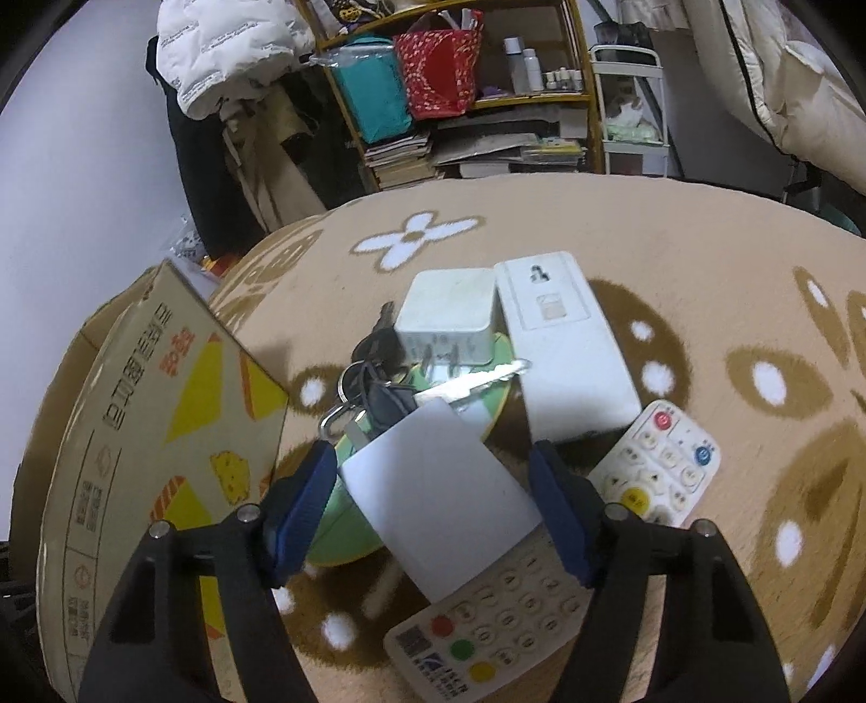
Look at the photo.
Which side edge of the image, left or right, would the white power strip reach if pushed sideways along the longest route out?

left

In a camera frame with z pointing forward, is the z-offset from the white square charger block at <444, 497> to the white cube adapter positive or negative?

positive

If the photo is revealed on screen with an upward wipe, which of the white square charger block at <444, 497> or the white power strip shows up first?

the white square charger block

